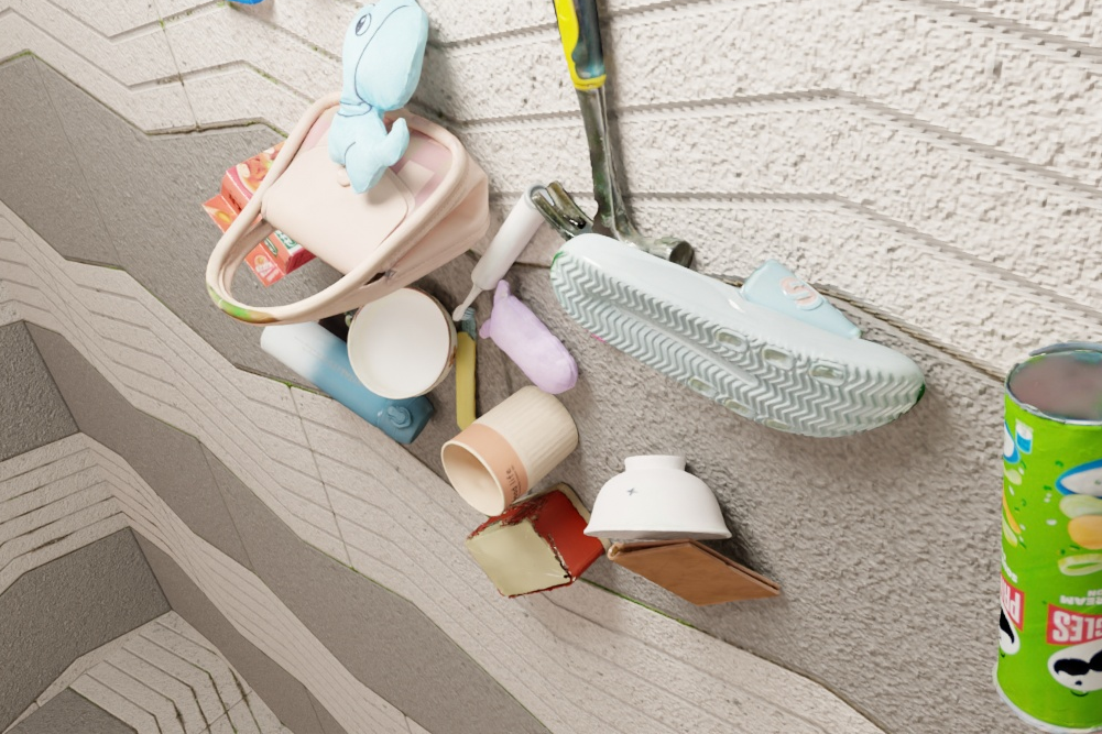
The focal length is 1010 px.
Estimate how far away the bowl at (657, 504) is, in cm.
84.0
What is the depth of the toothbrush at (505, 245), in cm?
88.5
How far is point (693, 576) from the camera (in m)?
0.859
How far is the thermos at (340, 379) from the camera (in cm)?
116.8
